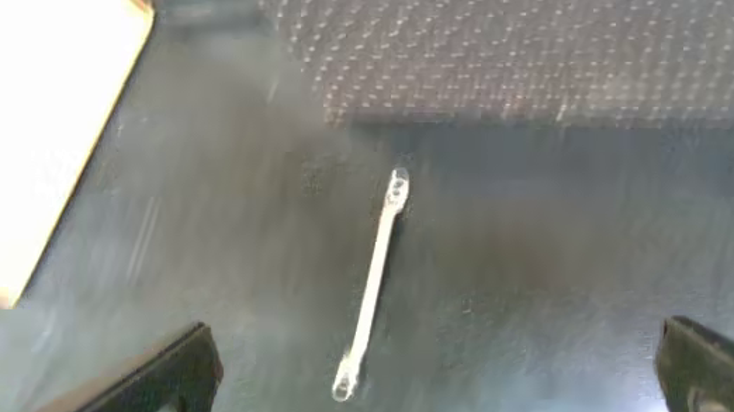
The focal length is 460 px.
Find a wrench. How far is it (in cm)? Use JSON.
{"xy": [400, 182], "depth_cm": 46.0}
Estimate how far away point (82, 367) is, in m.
0.478
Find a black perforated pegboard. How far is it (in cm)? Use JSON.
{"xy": [565, 24], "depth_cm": 33.9}
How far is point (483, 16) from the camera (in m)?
0.351
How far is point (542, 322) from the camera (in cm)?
36.4
